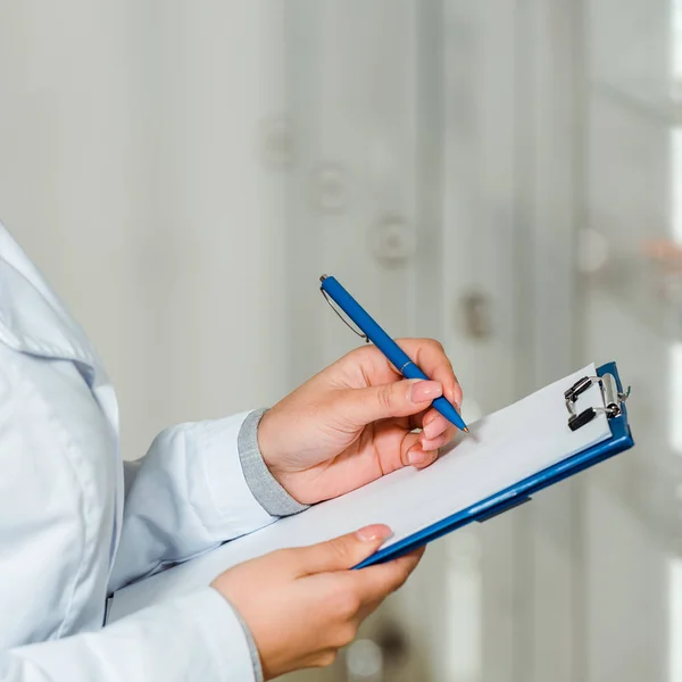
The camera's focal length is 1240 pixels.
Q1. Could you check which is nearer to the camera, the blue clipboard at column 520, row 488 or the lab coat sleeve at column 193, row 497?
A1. the blue clipboard

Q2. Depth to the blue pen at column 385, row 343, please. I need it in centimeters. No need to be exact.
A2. 86 centimeters

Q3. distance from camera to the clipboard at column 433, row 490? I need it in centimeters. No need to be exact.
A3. 77 centimeters

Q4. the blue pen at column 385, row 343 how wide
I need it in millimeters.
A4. 12 millimeters

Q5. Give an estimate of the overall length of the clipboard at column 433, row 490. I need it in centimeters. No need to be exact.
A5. 34 centimeters

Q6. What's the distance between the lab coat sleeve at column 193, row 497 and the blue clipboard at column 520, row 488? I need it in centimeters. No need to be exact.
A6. 28 centimeters

